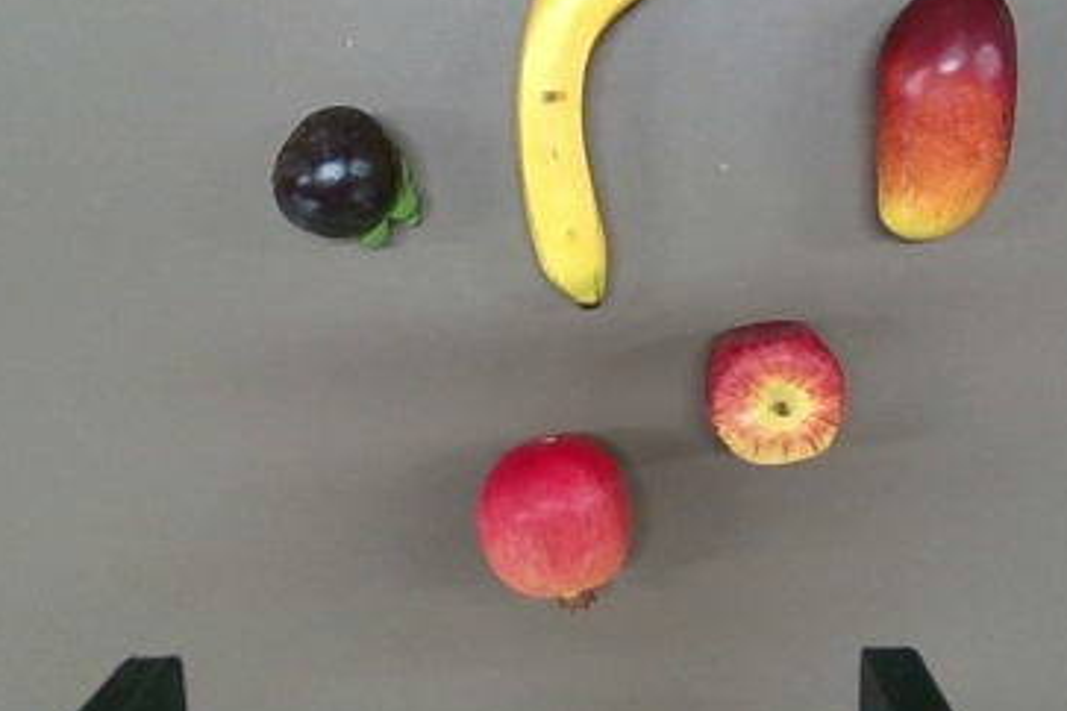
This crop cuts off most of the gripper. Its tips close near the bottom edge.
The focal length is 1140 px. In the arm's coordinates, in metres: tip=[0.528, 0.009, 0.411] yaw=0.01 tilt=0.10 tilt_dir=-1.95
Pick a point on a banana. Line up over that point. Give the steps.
Banana: pixel (568, 101)
Spot straight below the gripper: (613, 223)
Gap right in the picture ≈ -0.019 m
Gap up in the picture ≈ 0.063 m
Picture right, in the arm's axes = (cos(yaw), sin(yaw)) = (cos(0.01), sin(0.01)) = (1.000, 0.010)
Picture up, in the arm's axes = (-sin(yaw), cos(yaw)) = (-0.010, 1.000)
Move = gap right × picture right + gap up × picture up = -0.019 × (1.000, 0.010) + 0.063 × (-0.010, 1.000) = (-0.020, 0.063) m
New position = tip + move = (0.528, 0.009) + (-0.020, 0.063) = (0.508, 0.072) m
Distance to move = √((-0.020)² + 0.063²) = 0.066 m
Lined up to begin with (within 0.02 m)? 0.066 ≥ 0.02, so no
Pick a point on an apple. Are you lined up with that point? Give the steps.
Apple: pixel (774, 392)
Spot straight below the gripper: (613, 223)
Gap right in the picture ≈ 0.074 m
Gap up in the picture ≈ -0.069 m
Picture right, in the arm's axes = (cos(yaw), sin(yaw)) = (cos(0.01), sin(0.01)) = (1.000, 0.010)
Picture up, in the arm's axes = (-sin(yaw), cos(yaw)) = (-0.010, 1.000)
Move = gap right × picture right + gap up × picture up = 0.074 × (1.000, 0.010) + (-0.069) × (-0.010, 1.000) = (0.075, -0.068) m
New position = tip + move = (0.528, 0.009) + (0.075, -0.068) = (0.603, -0.059) m
Distance to move = √(0.075² + (-0.068)²) = 0.101 m
Lined up (within 0.02 m)? 0.101 ≥ 0.02, so no
